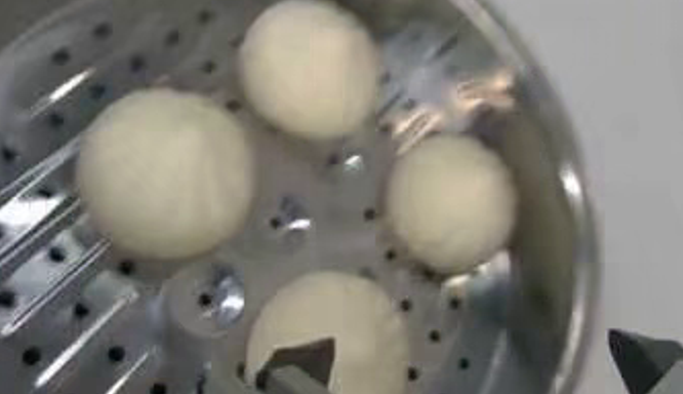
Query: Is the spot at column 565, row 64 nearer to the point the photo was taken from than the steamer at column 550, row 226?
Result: No
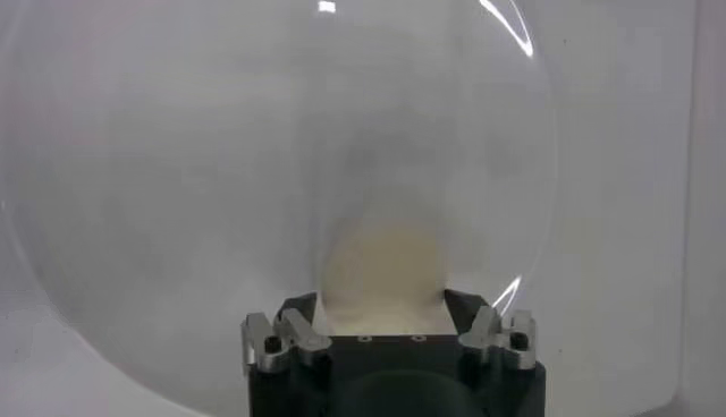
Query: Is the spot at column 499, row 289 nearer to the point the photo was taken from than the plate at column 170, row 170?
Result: No
